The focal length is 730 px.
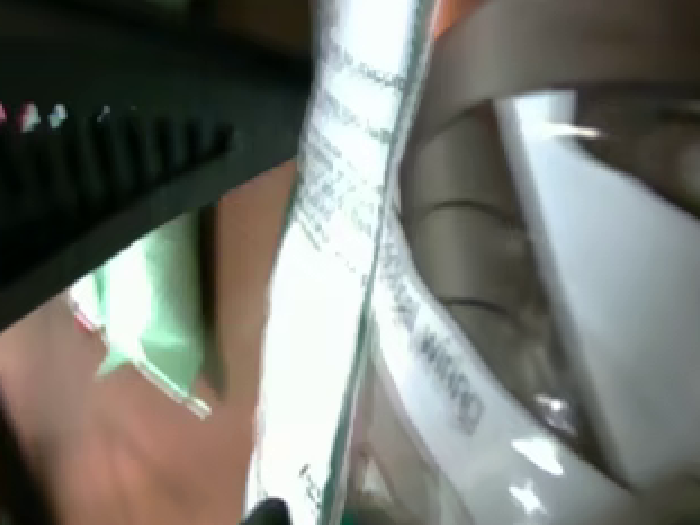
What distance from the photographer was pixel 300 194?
133 mm

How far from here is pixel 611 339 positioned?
77 mm

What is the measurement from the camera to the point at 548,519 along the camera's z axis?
83 millimetres

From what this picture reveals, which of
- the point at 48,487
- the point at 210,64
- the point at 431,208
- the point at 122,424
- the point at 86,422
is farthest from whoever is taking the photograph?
the point at 48,487

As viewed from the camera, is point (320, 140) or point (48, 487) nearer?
point (320, 140)

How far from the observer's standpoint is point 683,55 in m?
0.072

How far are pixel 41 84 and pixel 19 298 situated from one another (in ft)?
0.135

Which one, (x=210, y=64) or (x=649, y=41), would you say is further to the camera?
(x=210, y=64)

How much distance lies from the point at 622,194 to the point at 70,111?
0.289ft

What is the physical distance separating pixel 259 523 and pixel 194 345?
0.118m

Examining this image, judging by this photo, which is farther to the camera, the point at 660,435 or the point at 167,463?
the point at 167,463

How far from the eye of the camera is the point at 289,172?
0.151 metres

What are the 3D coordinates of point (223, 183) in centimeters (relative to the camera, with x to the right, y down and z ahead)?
(-2.3, -1.5, 13.9)

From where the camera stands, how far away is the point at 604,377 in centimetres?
7.8

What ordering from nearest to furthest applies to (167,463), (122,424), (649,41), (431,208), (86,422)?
1. (649,41)
2. (431,208)
3. (167,463)
4. (122,424)
5. (86,422)

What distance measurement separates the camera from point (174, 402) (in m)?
0.239

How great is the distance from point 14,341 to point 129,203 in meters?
0.419

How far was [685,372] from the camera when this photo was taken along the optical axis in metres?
0.073

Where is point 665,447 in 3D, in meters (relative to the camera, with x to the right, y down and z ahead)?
(0.034, 0.020, 0.075)

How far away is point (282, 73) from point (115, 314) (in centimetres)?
9.4

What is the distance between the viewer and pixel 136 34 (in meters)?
0.119

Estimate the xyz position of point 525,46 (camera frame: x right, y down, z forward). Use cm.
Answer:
(2.1, -2.5, 8.4)

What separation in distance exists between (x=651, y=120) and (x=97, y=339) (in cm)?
27.6
